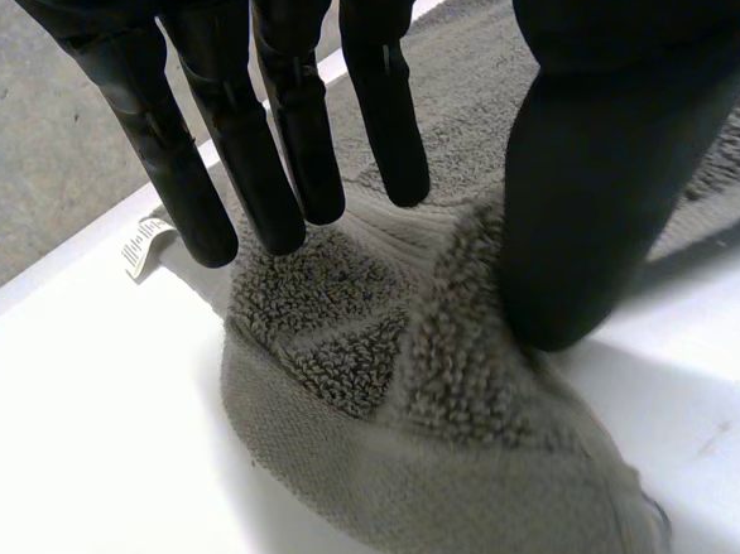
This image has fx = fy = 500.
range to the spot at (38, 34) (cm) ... 51.9
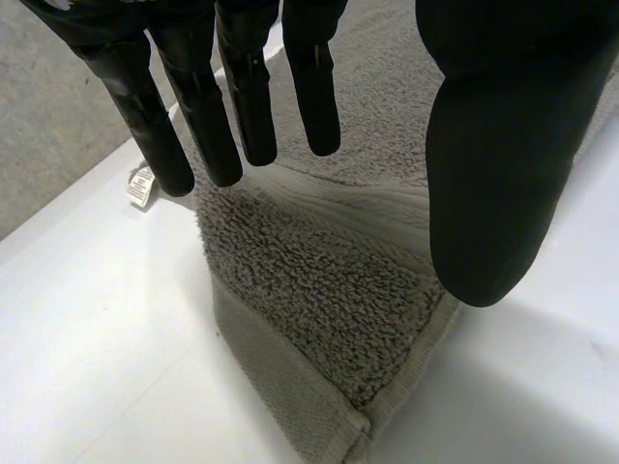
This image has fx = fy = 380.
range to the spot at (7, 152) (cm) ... 54.0
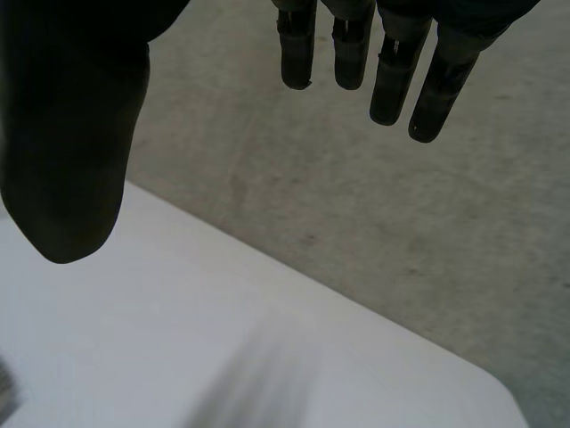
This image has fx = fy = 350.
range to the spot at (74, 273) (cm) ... 46.9
